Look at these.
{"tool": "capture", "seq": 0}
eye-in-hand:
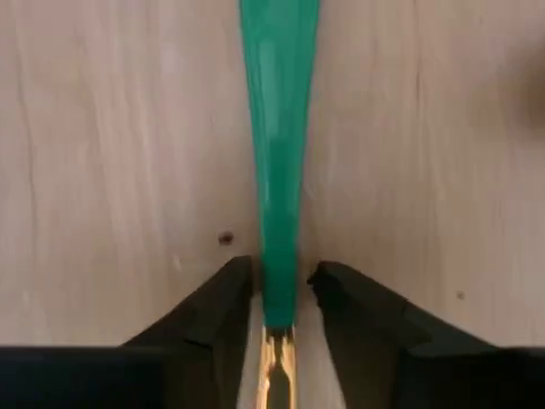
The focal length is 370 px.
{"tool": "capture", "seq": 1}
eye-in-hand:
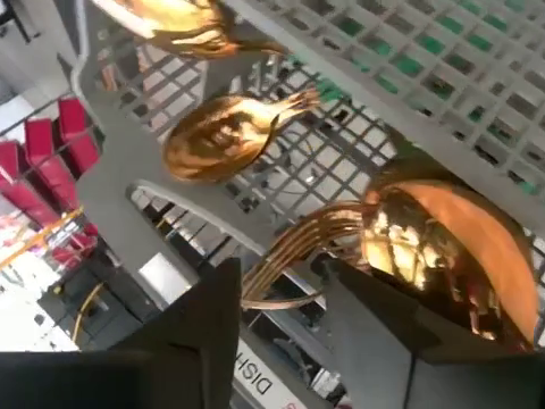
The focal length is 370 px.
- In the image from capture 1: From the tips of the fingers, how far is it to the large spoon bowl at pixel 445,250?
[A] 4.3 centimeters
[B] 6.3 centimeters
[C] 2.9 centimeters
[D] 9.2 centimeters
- A
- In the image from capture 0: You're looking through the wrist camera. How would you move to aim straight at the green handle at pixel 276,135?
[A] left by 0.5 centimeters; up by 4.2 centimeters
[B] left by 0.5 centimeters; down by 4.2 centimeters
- A
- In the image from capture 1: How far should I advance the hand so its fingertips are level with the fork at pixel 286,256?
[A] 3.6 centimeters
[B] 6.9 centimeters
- A
